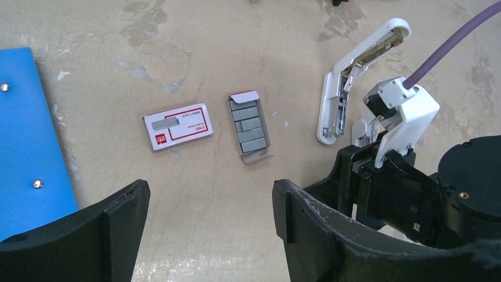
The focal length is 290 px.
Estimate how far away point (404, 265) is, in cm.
4.6
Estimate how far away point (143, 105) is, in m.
0.305
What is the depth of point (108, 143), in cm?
28.7
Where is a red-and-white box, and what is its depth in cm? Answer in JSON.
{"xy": [181, 125], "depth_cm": 30.3}
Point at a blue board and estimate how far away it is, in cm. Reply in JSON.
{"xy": [1, 151], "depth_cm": 23.5}
